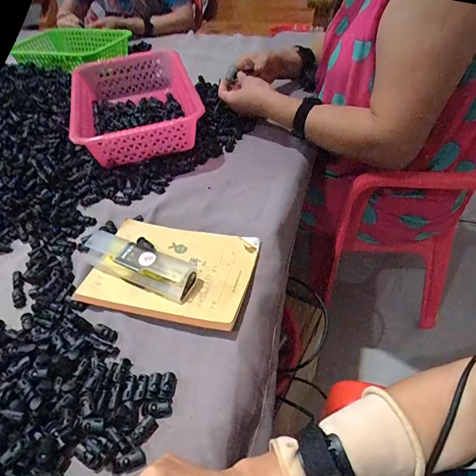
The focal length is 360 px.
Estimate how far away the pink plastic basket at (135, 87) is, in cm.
67.2
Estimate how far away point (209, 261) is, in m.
0.461
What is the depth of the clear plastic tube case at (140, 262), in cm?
45.8
